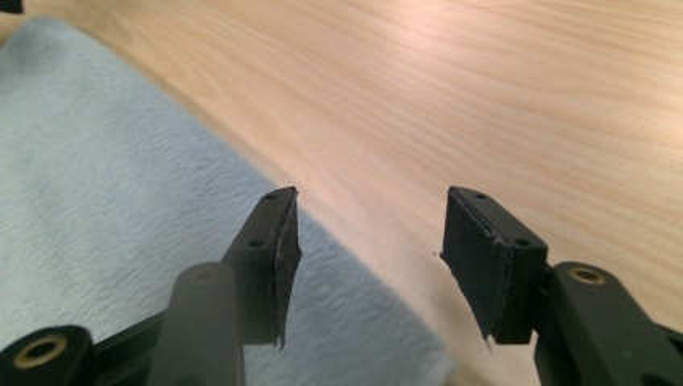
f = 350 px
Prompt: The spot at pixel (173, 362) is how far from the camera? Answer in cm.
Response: 4.7

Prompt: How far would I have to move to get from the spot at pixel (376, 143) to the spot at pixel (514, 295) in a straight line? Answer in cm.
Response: 11.2

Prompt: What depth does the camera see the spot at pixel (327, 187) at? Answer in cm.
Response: 16.4

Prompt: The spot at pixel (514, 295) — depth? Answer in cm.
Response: 7.0

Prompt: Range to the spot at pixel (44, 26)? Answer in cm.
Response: 25.2

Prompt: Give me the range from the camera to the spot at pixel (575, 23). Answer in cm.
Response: 19.0

